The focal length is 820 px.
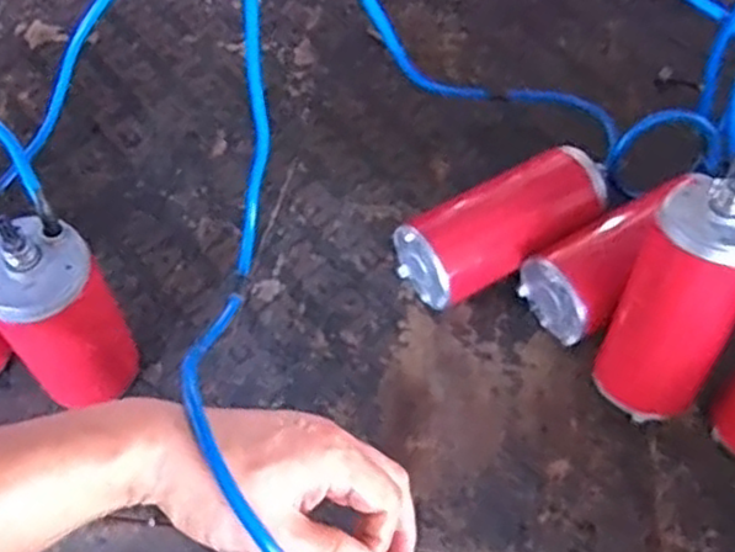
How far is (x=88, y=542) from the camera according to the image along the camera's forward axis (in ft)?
1.943

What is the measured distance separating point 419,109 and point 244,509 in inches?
19.83

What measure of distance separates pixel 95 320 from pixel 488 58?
1.564 ft

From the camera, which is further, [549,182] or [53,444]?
[549,182]

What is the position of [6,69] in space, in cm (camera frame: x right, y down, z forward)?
(-35.8, -20.5, 80.0)

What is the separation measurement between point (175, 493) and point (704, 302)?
0.371 metres

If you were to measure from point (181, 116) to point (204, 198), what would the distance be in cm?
9.5

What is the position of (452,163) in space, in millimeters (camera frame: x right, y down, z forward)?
(79, -106, 776)

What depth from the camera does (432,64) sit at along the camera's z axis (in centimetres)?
81.4

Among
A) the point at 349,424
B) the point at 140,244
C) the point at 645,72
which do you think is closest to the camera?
the point at 349,424

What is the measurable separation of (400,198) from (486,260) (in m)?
0.129

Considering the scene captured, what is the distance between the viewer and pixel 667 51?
84.2cm

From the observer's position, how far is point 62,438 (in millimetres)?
365

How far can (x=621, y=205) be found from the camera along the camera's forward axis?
2.248 ft

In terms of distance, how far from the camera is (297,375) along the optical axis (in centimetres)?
66.9

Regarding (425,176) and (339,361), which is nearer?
(339,361)

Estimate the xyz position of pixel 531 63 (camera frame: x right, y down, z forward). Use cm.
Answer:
(16.4, -21.4, 83.5)

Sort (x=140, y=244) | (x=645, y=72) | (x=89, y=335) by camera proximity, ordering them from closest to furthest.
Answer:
(x=89, y=335)
(x=140, y=244)
(x=645, y=72)

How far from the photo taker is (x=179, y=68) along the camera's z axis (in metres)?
0.807

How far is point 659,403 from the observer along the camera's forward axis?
2.042ft

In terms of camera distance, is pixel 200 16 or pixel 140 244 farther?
pixel 200 16

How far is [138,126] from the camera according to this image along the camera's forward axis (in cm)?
77.2

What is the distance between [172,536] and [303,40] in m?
0.496
